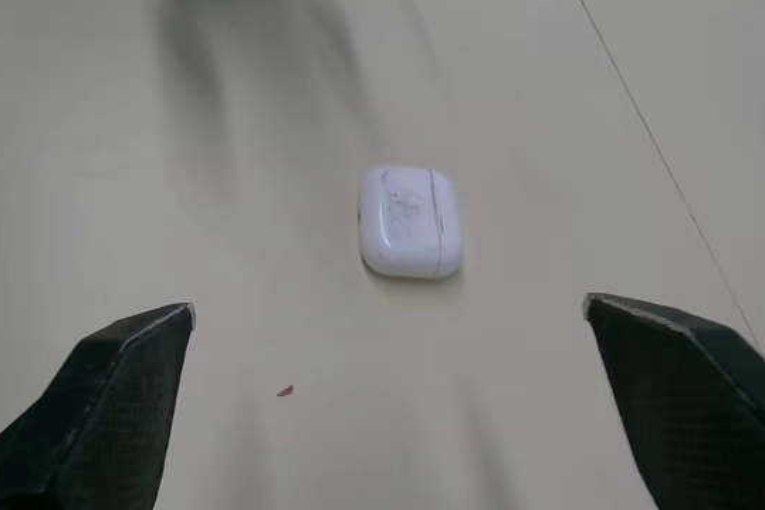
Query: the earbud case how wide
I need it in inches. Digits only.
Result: 1.8
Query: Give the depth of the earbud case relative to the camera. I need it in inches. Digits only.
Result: 9.3
